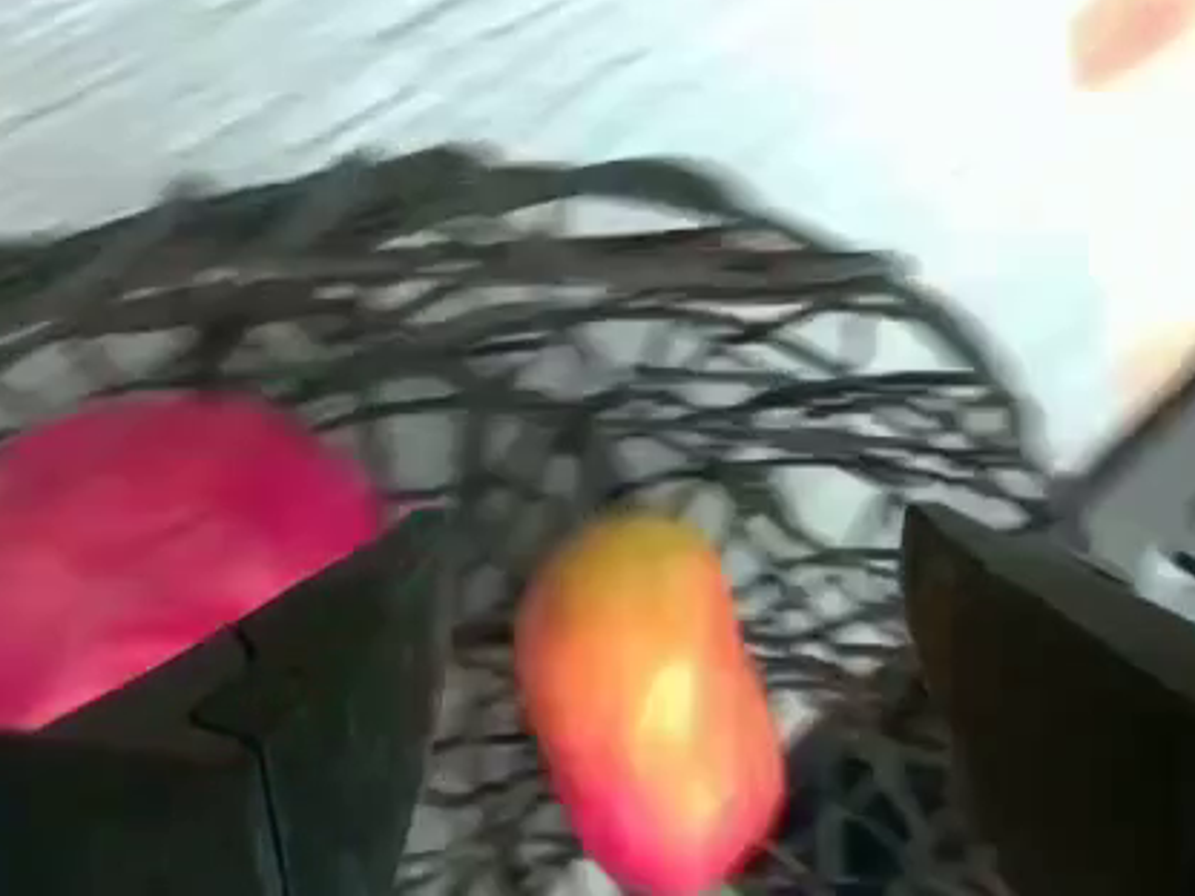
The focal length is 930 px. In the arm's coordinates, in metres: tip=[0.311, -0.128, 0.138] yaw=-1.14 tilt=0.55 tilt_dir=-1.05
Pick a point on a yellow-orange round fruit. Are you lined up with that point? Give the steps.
Yellow-orange round fruit: at (644, 693)
Where the gripper would land: (329, 319)
Gap right in the picture ~ 0.047 m
Gap up in the picture ~ -0.081 m
Picture right, in the arm's axes = (cos(yaw), sin(yaw)) = (cos(-1.14), sin(-1.14)) = (0.418, -0.909)
Picture up, in the arm's axes = (-sin(yaw), cos(yaw)) = (0.909, 0.418)
Move = gap right * picture right + gap up * picture up = 0.047 * (0.418, -0.909) + (-0.081) * (0.909, 0.418) = (-0.054, -0.077) m
Target = tip + move = (0.311, -0.128) + (-0.054, -0.077) = (0.257, -0.205) m
Distance to move = sqrt((-0.054)**2 + (-0.077)**2) = 0.094 m
Lined up (within 0.02 m)? 0.094 >= 0.02, so no
